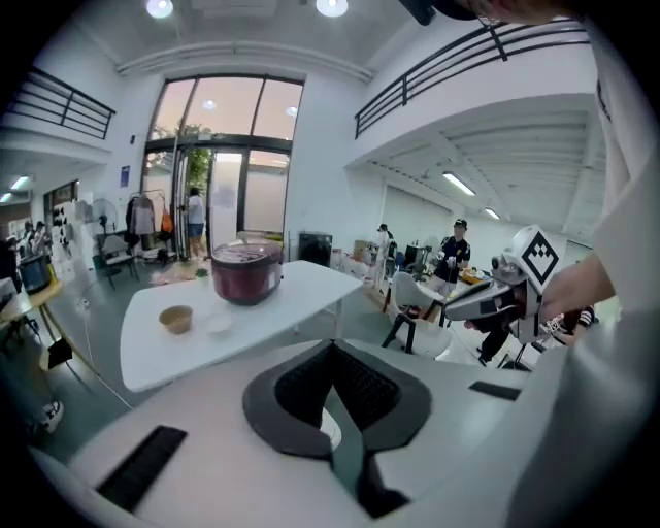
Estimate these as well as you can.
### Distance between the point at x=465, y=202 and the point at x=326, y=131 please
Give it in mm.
Estimated: 4939 mm.

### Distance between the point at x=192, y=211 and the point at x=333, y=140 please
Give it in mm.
Estimated: 3242 mm.

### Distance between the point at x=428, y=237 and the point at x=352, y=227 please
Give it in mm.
Estimated: 2895 mm.

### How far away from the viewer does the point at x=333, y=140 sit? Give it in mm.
It's roughly 2810 mm from the lens.

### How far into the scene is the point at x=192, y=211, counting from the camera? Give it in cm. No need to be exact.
It's 238 cm away.

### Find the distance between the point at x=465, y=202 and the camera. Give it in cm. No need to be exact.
The camera is 412 cm from the point at x=465, y=202.

